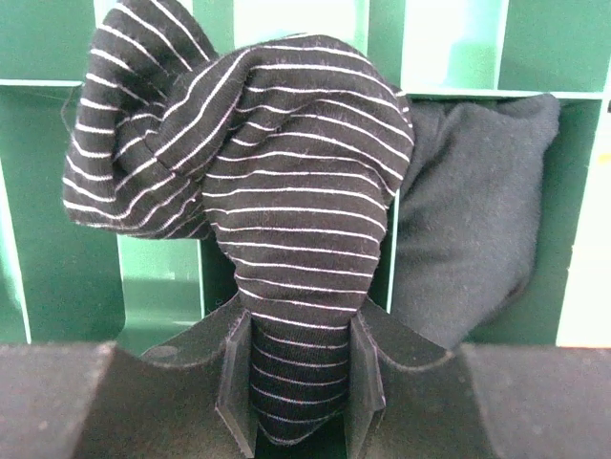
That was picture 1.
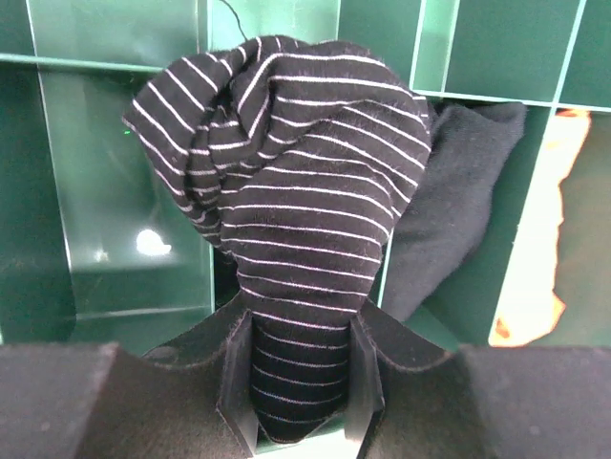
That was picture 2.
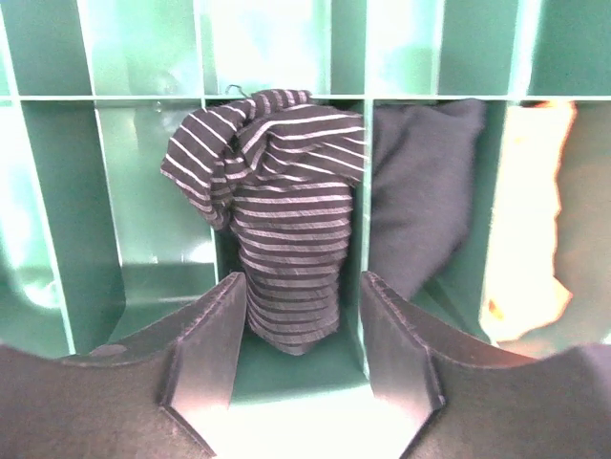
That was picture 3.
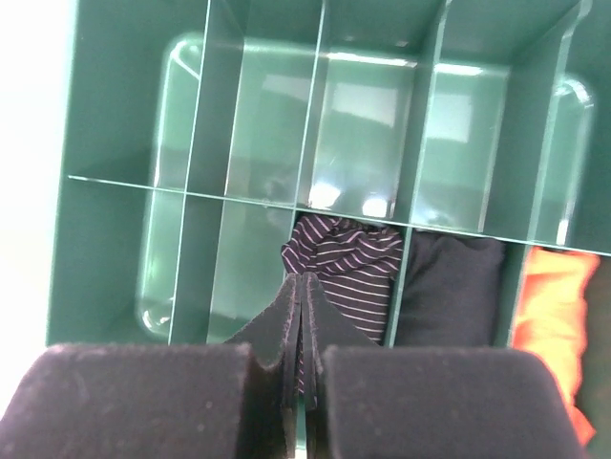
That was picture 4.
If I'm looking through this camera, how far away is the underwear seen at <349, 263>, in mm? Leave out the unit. 196
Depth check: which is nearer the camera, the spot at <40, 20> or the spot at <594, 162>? spot at <594, 162>
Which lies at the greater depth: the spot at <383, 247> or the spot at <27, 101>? spot at <27, 101>
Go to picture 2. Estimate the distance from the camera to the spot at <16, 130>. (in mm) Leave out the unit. 124
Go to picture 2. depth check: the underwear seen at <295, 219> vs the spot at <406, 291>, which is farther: spot at <406, 291>
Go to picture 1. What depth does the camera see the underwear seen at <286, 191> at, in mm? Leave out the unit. 96
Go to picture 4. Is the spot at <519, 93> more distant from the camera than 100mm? Yes
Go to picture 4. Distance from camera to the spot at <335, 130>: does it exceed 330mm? No
